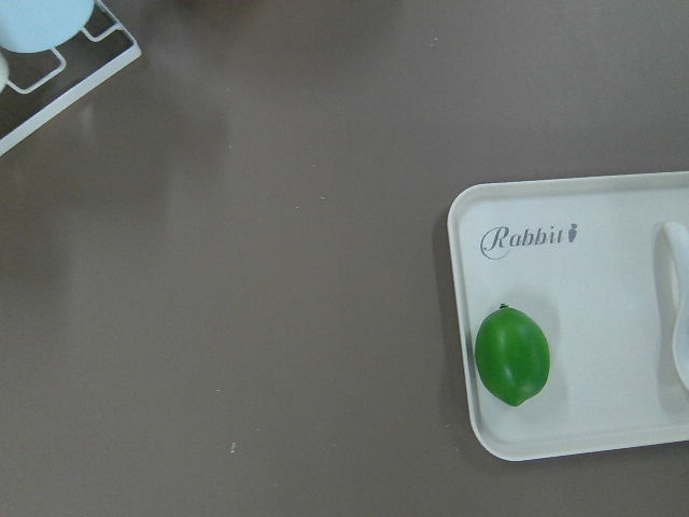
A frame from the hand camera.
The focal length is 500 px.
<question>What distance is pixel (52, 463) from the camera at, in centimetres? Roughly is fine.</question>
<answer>37</answer>
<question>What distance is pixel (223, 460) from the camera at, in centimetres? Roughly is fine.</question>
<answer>38</answer>
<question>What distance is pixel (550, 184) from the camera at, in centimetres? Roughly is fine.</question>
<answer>44</answer>
